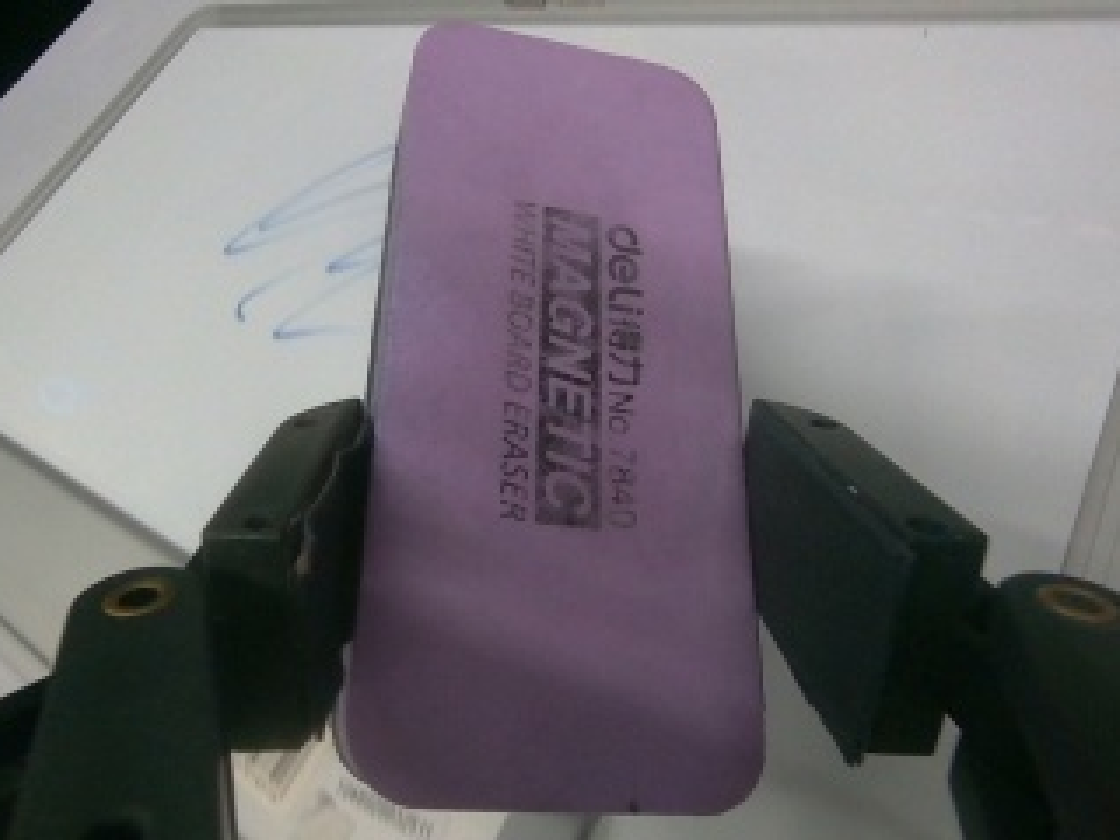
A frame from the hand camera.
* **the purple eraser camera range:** 83 mm
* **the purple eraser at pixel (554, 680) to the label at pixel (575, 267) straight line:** 52 mm
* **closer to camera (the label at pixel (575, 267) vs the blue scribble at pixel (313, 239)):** the label
